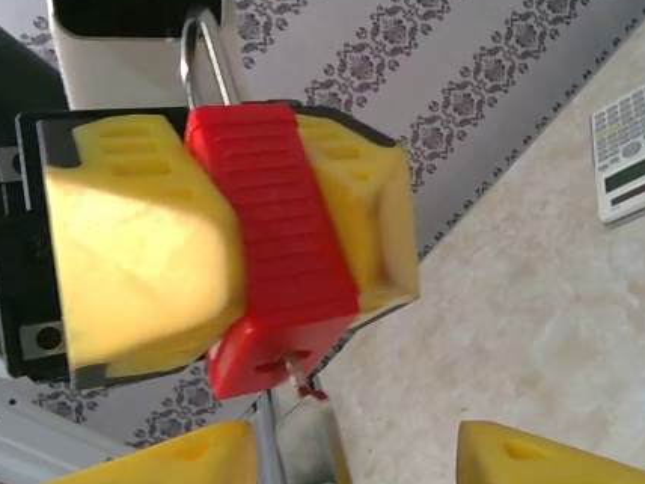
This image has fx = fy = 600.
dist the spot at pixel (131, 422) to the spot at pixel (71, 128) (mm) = 773
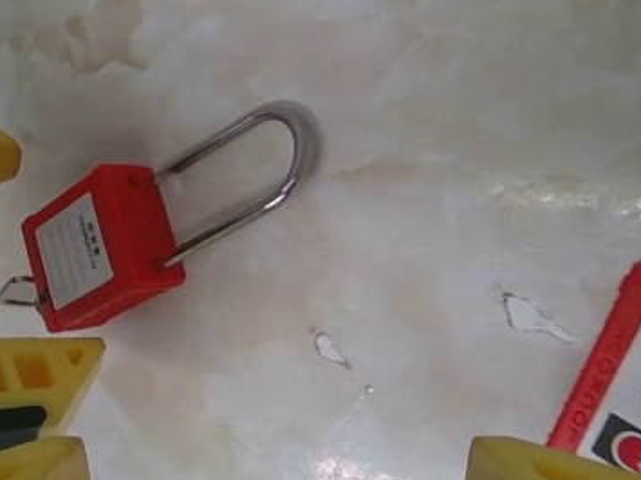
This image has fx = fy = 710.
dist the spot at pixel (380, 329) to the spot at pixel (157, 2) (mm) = 121
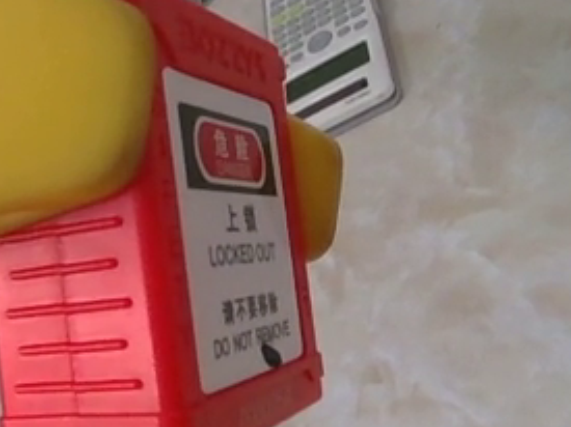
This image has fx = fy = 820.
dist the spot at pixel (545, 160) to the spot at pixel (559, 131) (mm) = 17
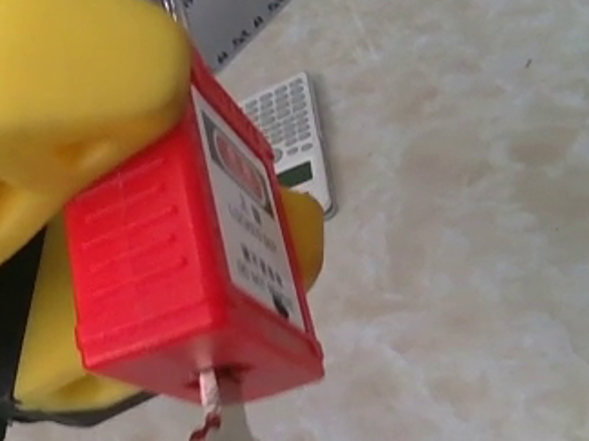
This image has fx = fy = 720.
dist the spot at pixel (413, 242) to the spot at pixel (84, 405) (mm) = 358
